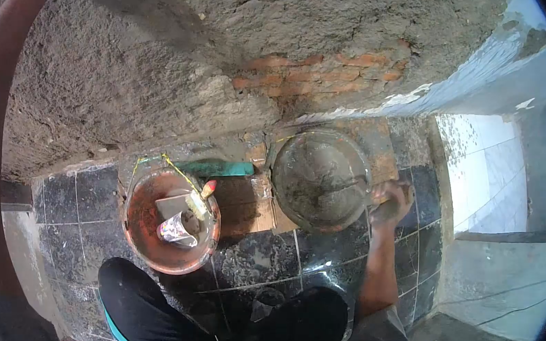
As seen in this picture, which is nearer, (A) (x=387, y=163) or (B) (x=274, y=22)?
(B) (x=274, y=22)

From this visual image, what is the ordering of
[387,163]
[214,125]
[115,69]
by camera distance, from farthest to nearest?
[387,163] → [214,125] → [115,69]

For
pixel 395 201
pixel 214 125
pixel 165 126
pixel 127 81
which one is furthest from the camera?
pixel 214 125

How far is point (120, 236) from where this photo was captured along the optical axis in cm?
64.1

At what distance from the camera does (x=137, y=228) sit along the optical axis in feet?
1.71

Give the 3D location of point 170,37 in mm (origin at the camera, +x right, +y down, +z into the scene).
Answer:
(-148, -198, 243)

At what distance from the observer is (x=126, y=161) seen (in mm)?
684

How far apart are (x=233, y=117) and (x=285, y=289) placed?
0.61 m

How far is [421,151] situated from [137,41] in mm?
1145

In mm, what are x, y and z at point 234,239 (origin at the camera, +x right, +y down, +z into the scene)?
(-129, 240, 699)

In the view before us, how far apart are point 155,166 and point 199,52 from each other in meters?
0.54

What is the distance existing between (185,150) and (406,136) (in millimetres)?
969

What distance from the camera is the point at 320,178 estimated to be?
2.099 feet

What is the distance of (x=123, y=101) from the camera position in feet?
1.19

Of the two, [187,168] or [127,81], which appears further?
[187,168]

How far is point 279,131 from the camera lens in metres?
0.78

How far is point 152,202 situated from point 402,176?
1.00 metres

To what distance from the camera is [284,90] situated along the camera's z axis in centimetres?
55.2

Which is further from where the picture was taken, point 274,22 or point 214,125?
point 214,125

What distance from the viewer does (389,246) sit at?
1.237 feet

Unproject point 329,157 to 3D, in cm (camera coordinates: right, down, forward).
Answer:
(17.7, -4.0, 64.6)

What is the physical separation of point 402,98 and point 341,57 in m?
0.39

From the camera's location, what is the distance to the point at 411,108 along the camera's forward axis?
77.0 centimetres
